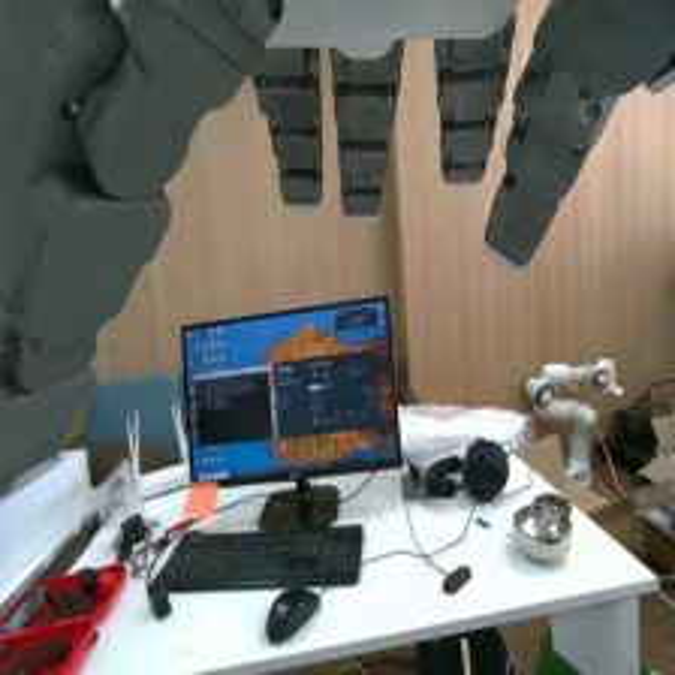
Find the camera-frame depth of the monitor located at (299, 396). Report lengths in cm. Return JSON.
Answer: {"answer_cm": 105.6}
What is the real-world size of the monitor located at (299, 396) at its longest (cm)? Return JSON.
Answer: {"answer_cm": 53.1}
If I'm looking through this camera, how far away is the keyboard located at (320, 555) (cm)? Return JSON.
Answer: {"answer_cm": 88.2}
